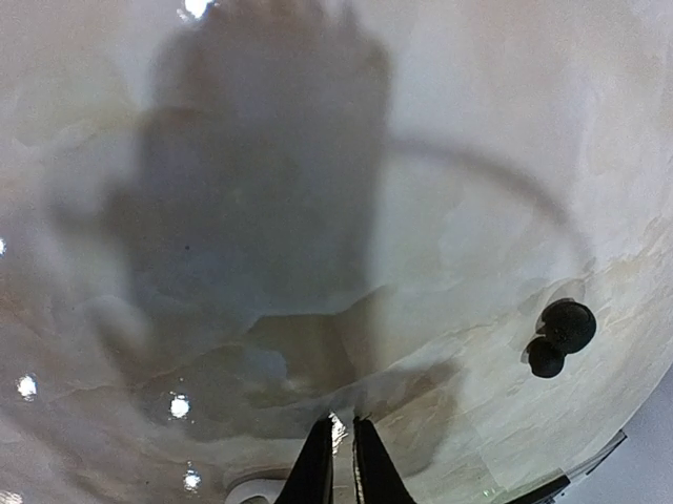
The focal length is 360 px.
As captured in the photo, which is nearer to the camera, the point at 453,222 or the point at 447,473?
the point at 453,222

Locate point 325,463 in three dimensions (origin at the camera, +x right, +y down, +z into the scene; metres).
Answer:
(-0.003, 0.047, 0.069)

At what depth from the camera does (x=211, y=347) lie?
69 millimetres

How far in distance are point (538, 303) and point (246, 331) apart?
0.263 ft

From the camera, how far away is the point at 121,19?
0.038 meters

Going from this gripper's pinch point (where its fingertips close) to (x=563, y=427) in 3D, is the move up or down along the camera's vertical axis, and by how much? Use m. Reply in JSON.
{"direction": "down", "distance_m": 0.051}

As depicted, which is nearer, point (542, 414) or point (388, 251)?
point (388, 251)

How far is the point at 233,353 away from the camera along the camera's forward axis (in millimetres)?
72

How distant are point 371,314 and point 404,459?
3.07 inches

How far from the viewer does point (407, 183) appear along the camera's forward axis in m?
0.063

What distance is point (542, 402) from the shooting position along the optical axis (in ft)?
0.428

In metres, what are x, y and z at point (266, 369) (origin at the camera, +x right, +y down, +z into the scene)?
(-0.016, 0.026, 0.076)

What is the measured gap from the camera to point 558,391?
0.429 ft

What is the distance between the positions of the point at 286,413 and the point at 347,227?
53mm

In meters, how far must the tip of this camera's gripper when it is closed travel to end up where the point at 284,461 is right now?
0.022

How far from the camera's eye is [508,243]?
0.077 m

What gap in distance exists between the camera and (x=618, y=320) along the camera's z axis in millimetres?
119

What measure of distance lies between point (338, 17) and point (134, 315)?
6.4 cm

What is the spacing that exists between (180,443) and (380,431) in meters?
0.060

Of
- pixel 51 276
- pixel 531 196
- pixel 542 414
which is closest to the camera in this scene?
pixel 51 276

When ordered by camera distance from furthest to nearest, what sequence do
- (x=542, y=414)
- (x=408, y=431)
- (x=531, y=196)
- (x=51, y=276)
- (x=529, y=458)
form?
1. (x=529, y=458)
2. (x=542, y=414)
3. (x=408, y=431)
4. (x=531, y=196)
5. (x=51, y=276)

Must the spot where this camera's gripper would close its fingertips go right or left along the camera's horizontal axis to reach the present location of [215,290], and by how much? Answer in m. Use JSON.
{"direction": "left", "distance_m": 0.024}

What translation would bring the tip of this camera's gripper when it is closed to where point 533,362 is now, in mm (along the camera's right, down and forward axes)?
(61, -17, 5)

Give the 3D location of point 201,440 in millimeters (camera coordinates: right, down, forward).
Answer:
(-37, 52, 84)

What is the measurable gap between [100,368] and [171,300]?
27 mm

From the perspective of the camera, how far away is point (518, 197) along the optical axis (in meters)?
0.072

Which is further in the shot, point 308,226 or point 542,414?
point 542,414
